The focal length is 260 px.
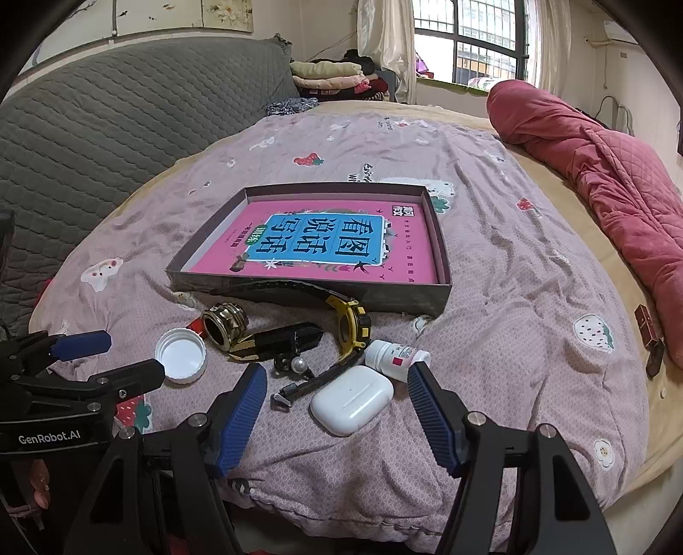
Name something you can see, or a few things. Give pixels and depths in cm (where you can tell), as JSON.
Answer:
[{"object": "yellow watch", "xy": [351, 328], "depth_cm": 20.5}, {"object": "rolled red quilt", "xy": [598, 179]}, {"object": "shallow dark box", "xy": [307, 290], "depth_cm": 23.0}, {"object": "small brown box", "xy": [646, 328]}, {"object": "white jar lid", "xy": [180, 355], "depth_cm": 20.4}, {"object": "white earbud case", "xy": [350, 399], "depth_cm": 17.0}]

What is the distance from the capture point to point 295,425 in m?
0.17

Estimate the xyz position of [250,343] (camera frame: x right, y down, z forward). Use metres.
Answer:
(-0.076, 0.039, 0.213)

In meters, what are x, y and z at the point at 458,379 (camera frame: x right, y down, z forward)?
(0.094, 0.064, 0.185)

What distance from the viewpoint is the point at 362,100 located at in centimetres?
147.1

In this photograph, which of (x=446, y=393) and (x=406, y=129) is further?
(x=406, y=129)

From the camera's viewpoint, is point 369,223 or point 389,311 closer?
point 389,311

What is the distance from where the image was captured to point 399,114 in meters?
1.01

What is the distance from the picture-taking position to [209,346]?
22.6 centimetres

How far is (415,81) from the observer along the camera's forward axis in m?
1.83

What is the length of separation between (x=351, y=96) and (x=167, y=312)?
188.8 centimetres

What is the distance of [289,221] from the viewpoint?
0.35 m

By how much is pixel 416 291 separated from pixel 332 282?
7.1 cm

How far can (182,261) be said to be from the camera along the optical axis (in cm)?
27.8

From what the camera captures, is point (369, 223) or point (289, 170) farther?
point (289, 170)

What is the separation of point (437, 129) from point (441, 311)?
2.644 feet

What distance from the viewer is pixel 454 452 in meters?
0.06

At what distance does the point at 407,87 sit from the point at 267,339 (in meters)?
2.76
